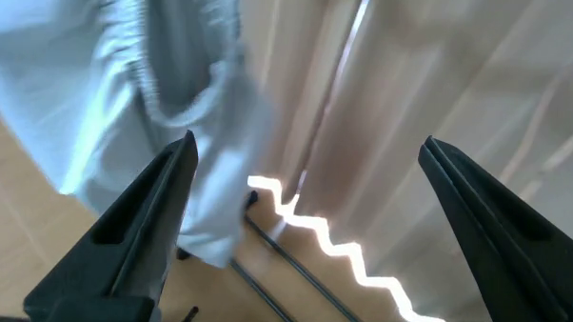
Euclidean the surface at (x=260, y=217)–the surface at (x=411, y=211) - 578 mm
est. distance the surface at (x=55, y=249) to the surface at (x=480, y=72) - 1351 mm
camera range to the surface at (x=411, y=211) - 848 mm
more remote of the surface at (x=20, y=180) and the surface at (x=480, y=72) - the surface at (x=20, y=180)
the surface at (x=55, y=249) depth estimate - 1080 mm
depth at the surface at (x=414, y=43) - 602 mm
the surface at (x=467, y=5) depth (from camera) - 515 mm
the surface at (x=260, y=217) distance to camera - 1210 mm
